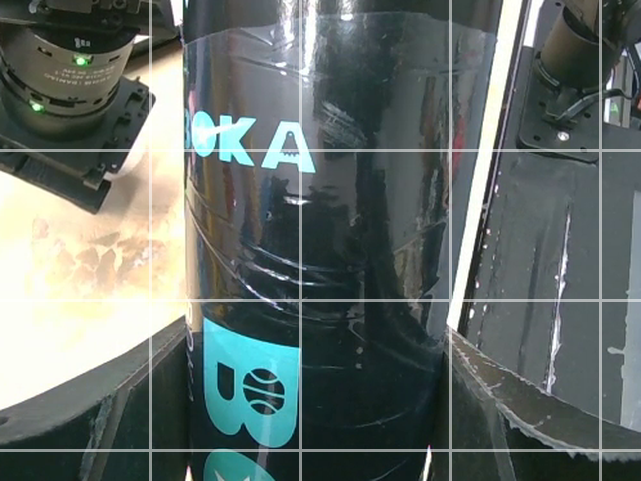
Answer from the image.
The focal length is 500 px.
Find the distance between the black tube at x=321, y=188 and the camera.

0.083 m.

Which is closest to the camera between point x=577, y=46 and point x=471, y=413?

Point x=471, y=413.

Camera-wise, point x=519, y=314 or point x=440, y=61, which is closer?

Point x=440, y=61.

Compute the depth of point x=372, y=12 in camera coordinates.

0.076 m.

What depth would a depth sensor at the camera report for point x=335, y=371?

0.090 m.

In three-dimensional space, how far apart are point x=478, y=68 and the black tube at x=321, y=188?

0.036 m.

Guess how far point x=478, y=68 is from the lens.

0.088 m.

